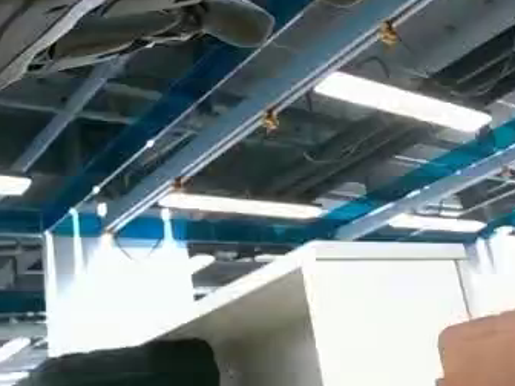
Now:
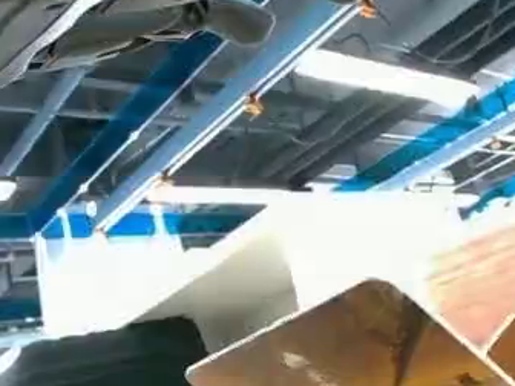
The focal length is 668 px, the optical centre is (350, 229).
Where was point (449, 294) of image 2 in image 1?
[460, 367]
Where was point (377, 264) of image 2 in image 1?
[388, 311]
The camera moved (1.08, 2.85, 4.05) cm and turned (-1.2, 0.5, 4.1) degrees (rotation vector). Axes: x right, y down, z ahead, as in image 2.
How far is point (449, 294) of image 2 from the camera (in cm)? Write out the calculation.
In image 1: (460, 367)
Lens distortion: small
Corrected for the turn = (460, 367) rotated by (1.2, -0.5, -4.1) degrees = (463, 344)
Disparity in y = 344 - 294 = 50 px
Pixels from centre = 344 - 229 = 115 px
Depth = (focal length * move down - pixels from centre * move ahead) / disparity = (668 * 2.85 - 115 * 4.05) / 50 = (1903.8 - 465.75) / 50 = 1438.05 / 50 = 28.8 cm
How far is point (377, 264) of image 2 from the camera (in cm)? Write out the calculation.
In image 1: (388, 311)
Lens distortion: small
Corrected for the turn = (388, 311) rotated by (1.2, -0.5, -4.1) degrees = (387, 294)
Disparity in y = 294 - 264 = 30 px
Pixels from centre = 294 - 229 = 65 px
Depth = (focal length * move down - pixels from centre * move ahead) / disparity = (668 * 2.85 - 65 * 4.05) / 30 = (1903.8 - 263.25) / 30 = 1640.55 / 30 = 54.7 cm
